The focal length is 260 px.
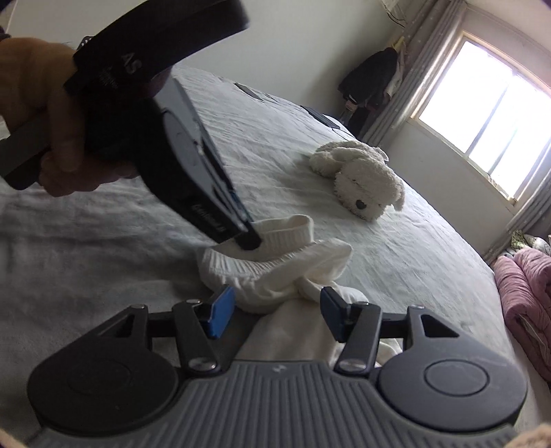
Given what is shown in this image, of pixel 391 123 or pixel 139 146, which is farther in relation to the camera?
pixel 391 123

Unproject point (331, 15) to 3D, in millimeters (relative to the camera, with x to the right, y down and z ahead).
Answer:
(465, -1827, 1593)

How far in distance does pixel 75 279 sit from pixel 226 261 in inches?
4.27

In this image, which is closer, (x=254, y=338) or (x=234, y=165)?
(x=254, y=338)

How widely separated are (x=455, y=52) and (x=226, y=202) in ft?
10.15

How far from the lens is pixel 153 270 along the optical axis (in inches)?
6.78

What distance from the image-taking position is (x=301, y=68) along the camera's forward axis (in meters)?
1.93

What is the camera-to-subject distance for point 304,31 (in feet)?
5.39

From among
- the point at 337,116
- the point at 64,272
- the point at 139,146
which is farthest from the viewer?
the point at 337,116

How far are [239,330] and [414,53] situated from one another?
2945mm

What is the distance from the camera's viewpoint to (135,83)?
7.4 cm

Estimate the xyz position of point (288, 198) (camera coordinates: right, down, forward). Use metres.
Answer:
(0.016, -0.044, 0.373)

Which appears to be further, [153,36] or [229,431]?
[153,36]

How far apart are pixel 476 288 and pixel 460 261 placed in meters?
0.14

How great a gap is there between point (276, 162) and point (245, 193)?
0.579 feet

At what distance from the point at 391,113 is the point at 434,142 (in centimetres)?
52.0

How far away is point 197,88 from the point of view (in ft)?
2.17

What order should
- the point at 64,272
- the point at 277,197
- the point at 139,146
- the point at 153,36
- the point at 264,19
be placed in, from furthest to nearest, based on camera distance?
the point at 264,19 → the point at 277,197 → the point at 64,272 → the point at 139,146 → the point at 153,36

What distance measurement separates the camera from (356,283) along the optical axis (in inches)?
11.44

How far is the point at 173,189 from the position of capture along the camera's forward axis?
97 millimetres

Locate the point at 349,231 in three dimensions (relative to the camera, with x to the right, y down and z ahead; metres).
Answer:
(0.115, 0.004, 0.398)

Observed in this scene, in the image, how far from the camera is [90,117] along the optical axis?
0.08 metres

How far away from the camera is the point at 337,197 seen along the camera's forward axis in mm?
485
